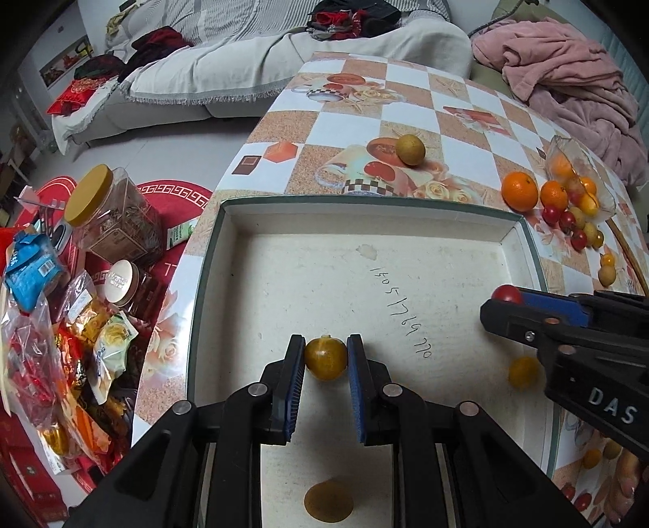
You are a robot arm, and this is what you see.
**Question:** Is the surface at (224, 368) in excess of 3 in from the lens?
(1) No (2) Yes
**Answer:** (2)

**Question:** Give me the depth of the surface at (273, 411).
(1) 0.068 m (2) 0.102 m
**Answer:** (1)

